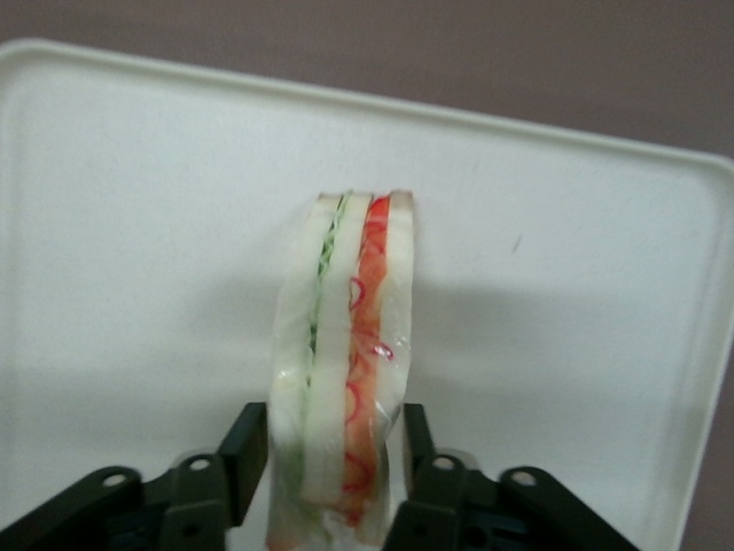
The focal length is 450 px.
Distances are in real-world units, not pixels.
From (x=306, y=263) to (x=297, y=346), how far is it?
1.25 inches

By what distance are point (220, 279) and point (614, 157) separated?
205 millimetres

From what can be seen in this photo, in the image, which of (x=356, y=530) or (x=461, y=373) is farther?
(x=461, y=373)

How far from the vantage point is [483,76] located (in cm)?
21.4

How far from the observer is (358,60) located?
0.210 meters

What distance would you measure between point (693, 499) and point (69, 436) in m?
0.338

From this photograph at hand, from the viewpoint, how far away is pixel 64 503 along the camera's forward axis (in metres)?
0.100

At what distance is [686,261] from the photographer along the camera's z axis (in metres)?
0.232

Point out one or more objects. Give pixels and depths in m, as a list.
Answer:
- sandwich (344, 367): 0.152 m

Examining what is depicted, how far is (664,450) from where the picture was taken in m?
0.245

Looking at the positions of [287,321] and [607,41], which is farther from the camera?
[607,41]

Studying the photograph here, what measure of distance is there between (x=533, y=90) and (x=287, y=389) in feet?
0.595

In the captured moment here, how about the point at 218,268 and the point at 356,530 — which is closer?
the point at 356,530

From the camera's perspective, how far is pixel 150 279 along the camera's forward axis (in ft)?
0.706

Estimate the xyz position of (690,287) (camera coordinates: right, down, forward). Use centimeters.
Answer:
(17.0, 0.3, 23.4)

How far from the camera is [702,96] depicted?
0.222 meters

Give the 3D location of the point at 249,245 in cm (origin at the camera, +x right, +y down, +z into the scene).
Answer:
(-5.9, -1.8, 21.6)

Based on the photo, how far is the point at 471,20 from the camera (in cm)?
21.0
